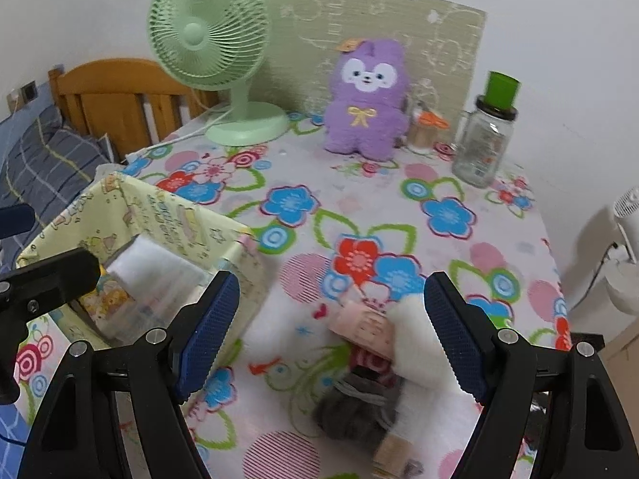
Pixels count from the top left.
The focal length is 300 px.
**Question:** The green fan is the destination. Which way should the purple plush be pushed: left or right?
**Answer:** Left.

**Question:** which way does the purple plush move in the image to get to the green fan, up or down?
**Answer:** Up.

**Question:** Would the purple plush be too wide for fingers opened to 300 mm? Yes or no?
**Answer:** No.

